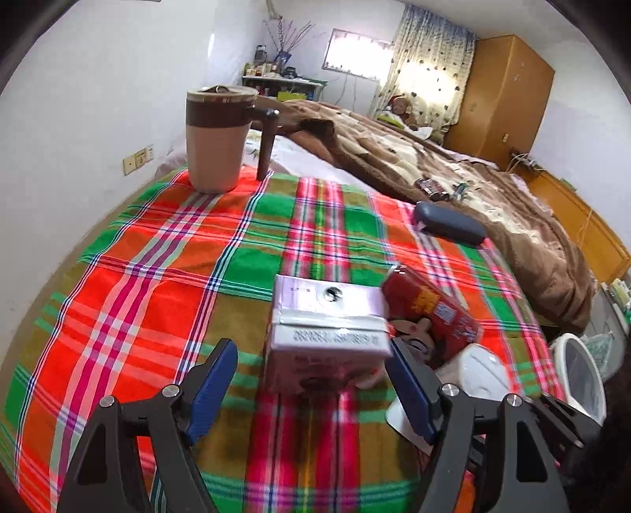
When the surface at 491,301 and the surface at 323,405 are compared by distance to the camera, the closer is the surface at 323,405.
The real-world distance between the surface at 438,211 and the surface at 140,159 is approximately 1352 mm.
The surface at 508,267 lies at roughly 314 mm from the camera.
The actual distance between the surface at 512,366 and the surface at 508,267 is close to 215 mm.
